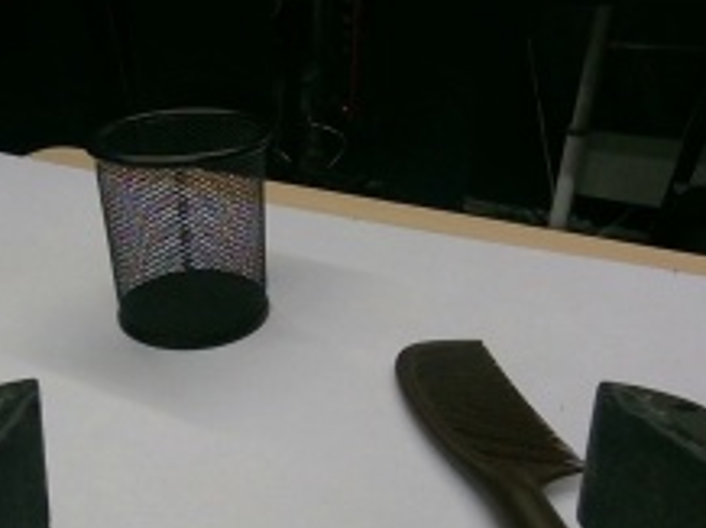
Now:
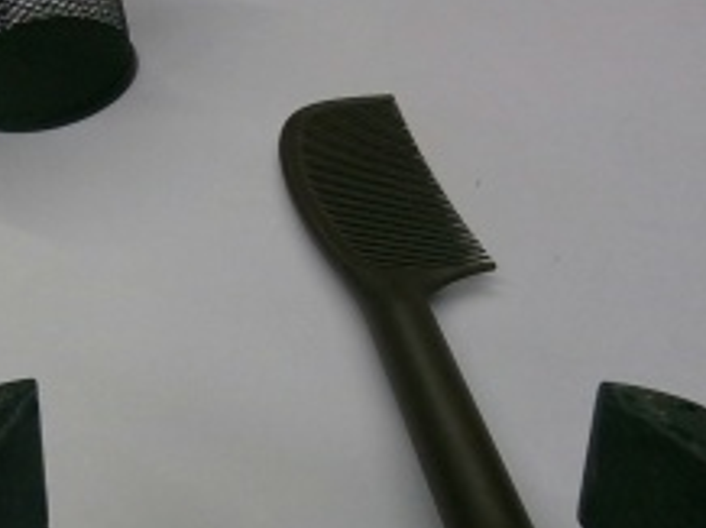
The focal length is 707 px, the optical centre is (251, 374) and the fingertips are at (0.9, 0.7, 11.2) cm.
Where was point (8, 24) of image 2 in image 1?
[183, 269]
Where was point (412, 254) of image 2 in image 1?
[521, 455]
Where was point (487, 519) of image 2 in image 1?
out of view
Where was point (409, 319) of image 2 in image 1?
[530, 501]
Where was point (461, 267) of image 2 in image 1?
[562, 467]
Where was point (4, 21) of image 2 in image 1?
[181, 267]
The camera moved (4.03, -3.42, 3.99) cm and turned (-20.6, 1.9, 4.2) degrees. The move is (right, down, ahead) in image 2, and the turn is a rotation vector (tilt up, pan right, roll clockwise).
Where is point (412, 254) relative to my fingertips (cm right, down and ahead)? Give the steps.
In image 1: (521, 455)
Lens distortion: small
Without the rotation = (521, 455) rotated by (20.6, -1.9, -4.2) degrees = (497, 178)
Parallax in x = 497 - 412 = 85 px
Pixels from centre = 497 - 251 = 246 px
Depth = (focal length · move right - pixels from centre · move ahead) / parallax = (707 · 4.03 - 246 · 3.99) / 85 = (2849.21 - 981.54) / 85 = 1867.67 / 85 = 22.0 cm
Right of the camera = (x - centre x) · depth / focal length = (412 - 251) · 22.0 / 707 = 5.0 cm
Down from the camera = (y - centre y) · depth / focal length = (254 - 374) · 22.0 / 707 = -3.7 cm
From the fingertips = (right, down, depth) - fingertips = (5.0, -3.7, 22.0) - (0.9, 0.7, 11.2) = (4.1, -4.4, 10.8) cm
Would the fingertips close on that exact spot? no
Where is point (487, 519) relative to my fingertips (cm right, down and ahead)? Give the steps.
In image 1: out of view, so can't triangulate
Estimated depth ≈ 15.4 cm
Right of the camera = (x - centre x) · depth / focal length = (487 - 251) · 15.4 / 707 = 5.1 cm
Down from the camera = (y - centre y) · depth / focal length = (519 - 374) · 15.4 / 707 = 3.2 cm
From the fingertips = (right, down, depth) - fingertips = (5.1, 3.2, 15.4) - (0.9, 0.7, 11.2) = (4.2, 2.5, 4.2) cm
Would the fingertips close on that exact spot? no
